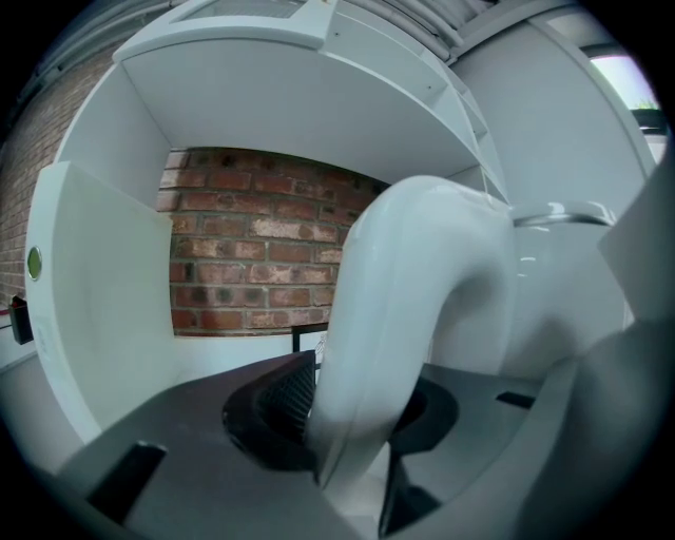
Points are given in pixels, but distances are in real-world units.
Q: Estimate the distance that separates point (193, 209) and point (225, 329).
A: 0.325 meters
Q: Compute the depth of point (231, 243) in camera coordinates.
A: 0.359 meters
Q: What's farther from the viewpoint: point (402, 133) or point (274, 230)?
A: point (274, 230)
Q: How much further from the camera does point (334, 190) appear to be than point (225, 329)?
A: 0.103 meters
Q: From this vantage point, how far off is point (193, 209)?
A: 0.310 meters
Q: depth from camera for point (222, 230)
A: 0.347 meters
